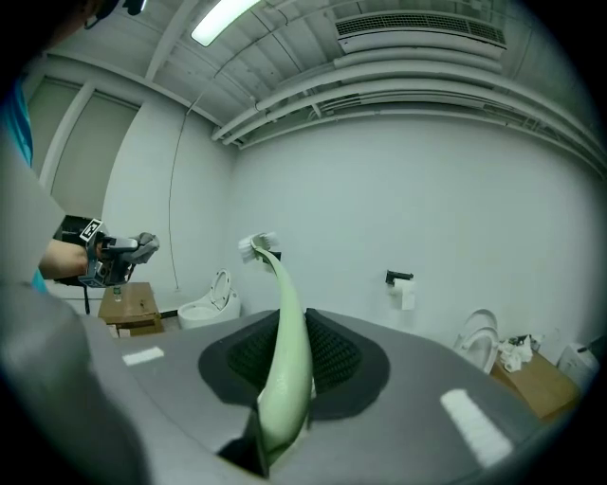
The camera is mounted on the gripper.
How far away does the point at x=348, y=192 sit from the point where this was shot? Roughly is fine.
44 inches

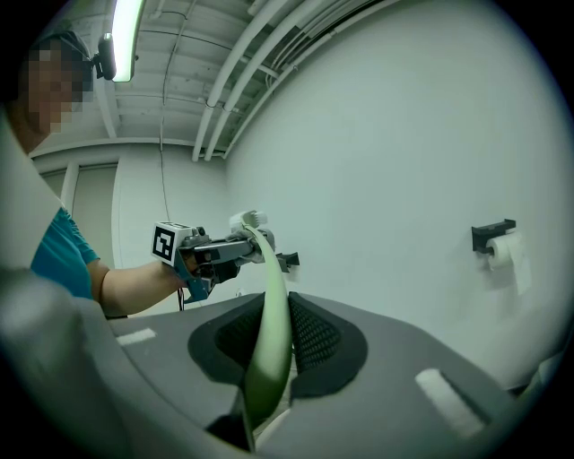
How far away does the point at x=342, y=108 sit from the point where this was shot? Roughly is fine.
23 inches

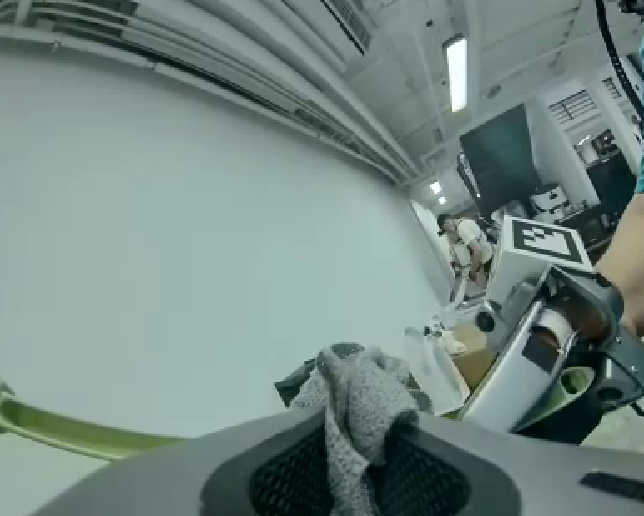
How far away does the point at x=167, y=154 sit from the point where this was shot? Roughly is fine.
34 inches

